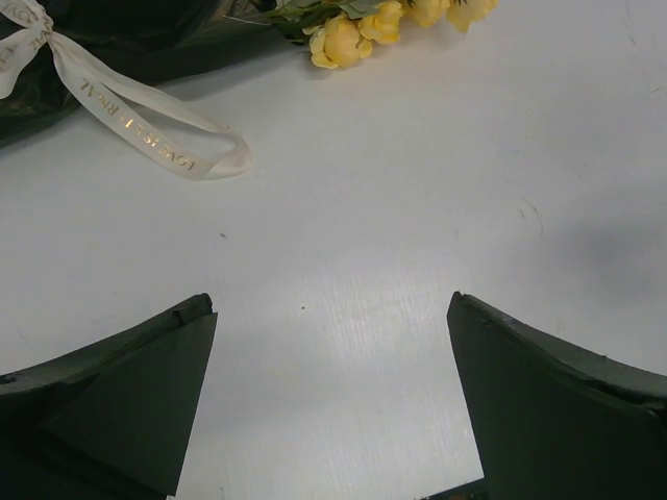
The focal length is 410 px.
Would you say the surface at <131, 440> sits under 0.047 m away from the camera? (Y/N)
N
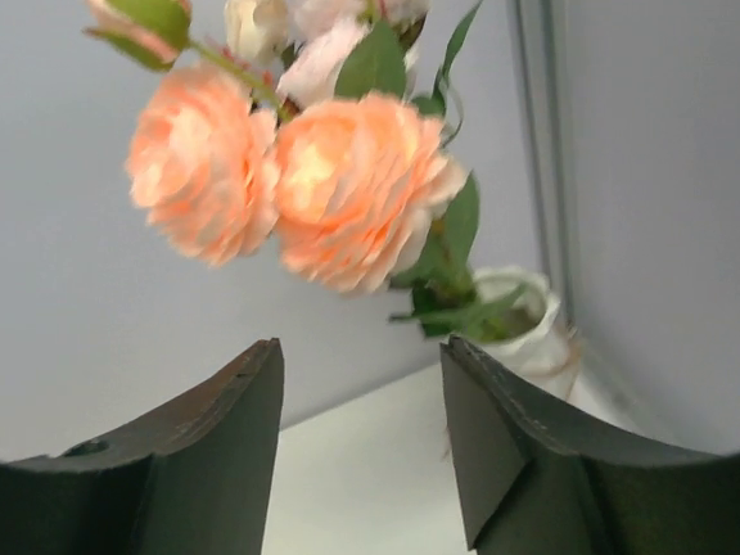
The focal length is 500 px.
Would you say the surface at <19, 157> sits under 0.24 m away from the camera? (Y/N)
N
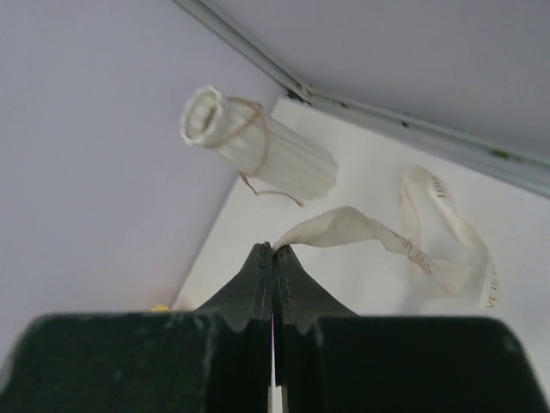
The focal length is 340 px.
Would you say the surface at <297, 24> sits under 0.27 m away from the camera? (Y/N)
N
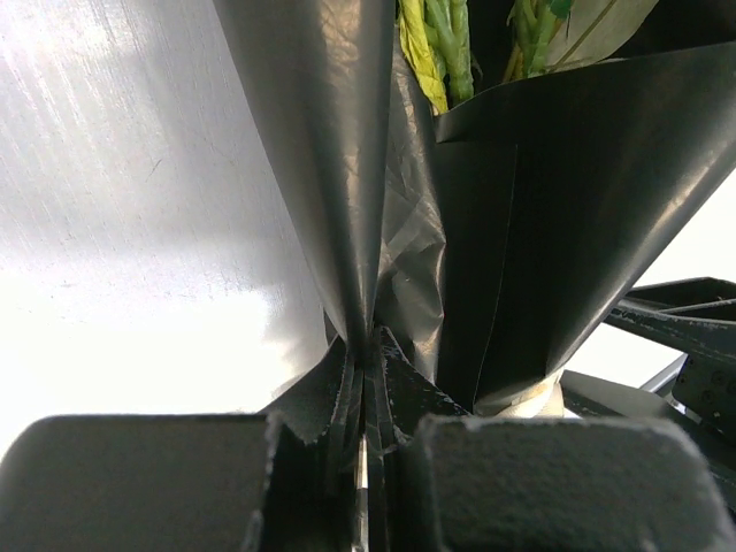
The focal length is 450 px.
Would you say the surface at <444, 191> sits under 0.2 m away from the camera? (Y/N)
Y
